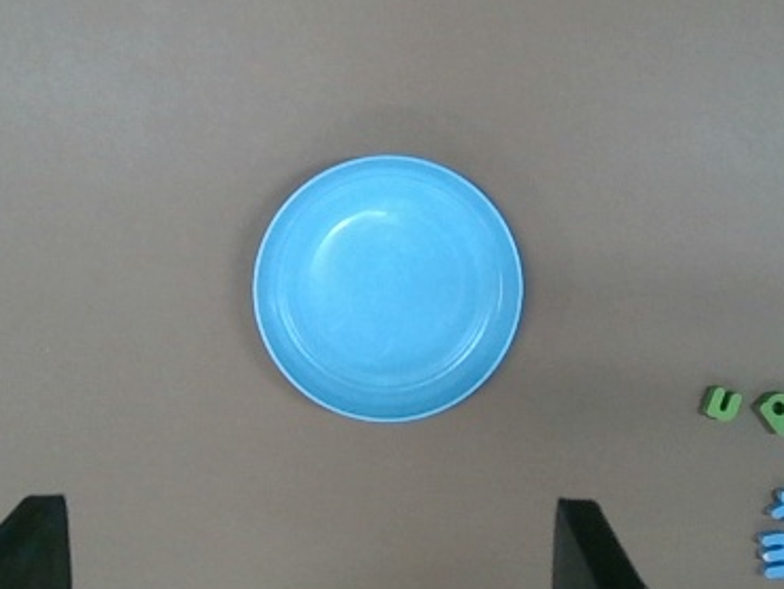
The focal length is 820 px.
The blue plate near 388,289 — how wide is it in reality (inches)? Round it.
8 inches
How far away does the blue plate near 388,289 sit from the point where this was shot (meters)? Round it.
0.63 meters
